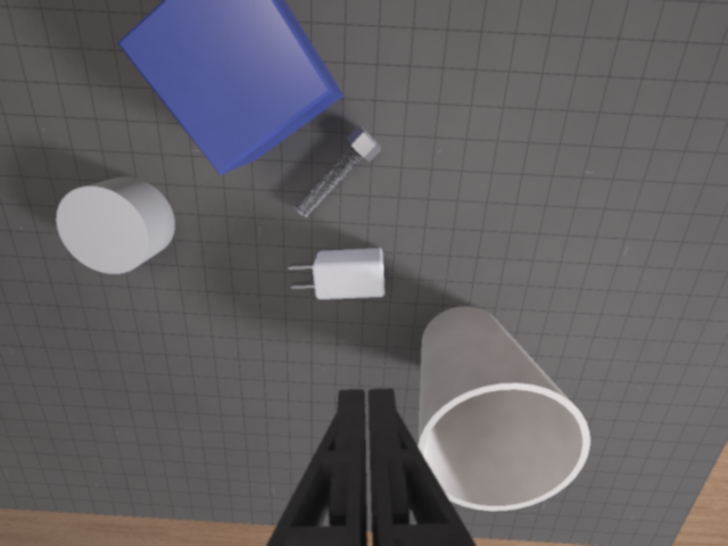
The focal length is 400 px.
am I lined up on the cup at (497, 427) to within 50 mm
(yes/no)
no
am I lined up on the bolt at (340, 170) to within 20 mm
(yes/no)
no
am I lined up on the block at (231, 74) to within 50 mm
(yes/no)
no
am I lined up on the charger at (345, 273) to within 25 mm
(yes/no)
yes
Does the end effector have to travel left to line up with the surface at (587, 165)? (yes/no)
no
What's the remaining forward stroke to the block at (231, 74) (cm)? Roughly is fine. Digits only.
9
